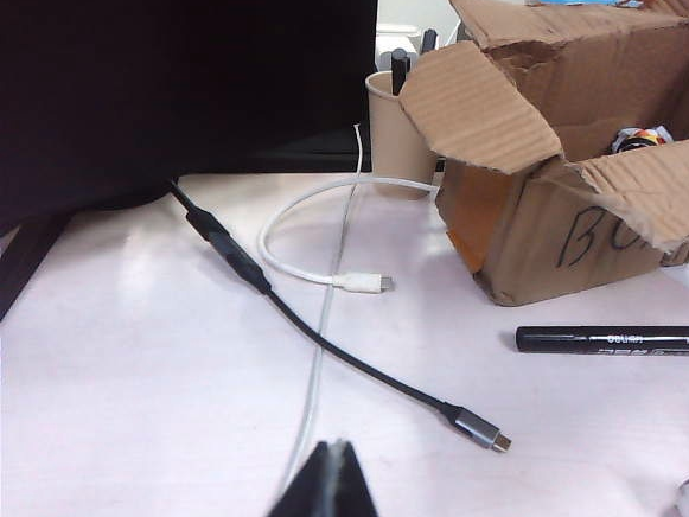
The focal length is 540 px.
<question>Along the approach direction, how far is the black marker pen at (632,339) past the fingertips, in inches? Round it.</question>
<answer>7</answer>
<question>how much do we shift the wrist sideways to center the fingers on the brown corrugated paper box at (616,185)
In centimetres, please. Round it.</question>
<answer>right 11</answer>
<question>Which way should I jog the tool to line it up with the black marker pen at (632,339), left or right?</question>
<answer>right</answer>
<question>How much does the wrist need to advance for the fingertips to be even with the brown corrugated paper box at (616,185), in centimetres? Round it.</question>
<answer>16</answer>
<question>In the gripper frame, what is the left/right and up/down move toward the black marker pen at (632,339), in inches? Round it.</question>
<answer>right 6 and down 5</answer>
